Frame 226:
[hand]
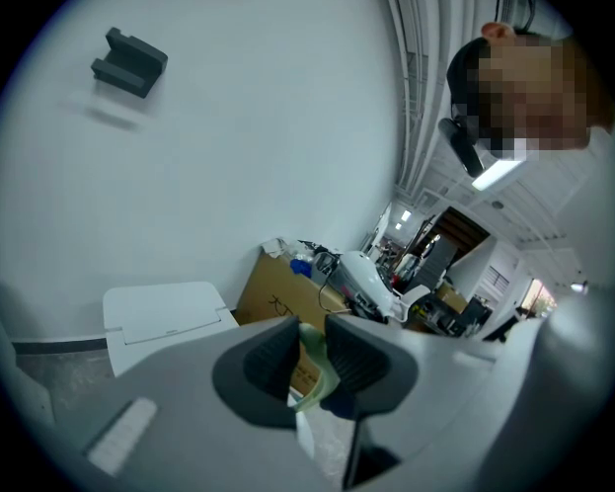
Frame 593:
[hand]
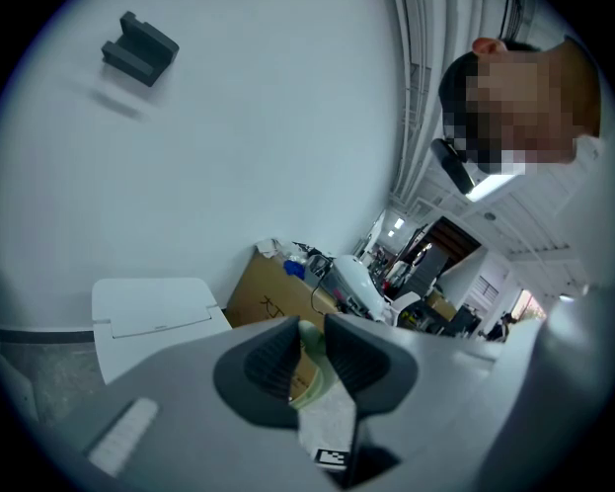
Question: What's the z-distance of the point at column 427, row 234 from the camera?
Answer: 3.105 meters.

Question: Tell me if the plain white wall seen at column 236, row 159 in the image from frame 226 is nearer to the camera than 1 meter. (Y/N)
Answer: Y.

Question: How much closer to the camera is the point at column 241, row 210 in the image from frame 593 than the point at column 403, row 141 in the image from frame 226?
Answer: 1.197 meters.

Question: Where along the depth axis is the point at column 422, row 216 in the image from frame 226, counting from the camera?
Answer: 3.661 meters.

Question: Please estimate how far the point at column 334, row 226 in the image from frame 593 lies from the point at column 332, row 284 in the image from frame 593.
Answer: 0.911 meters.

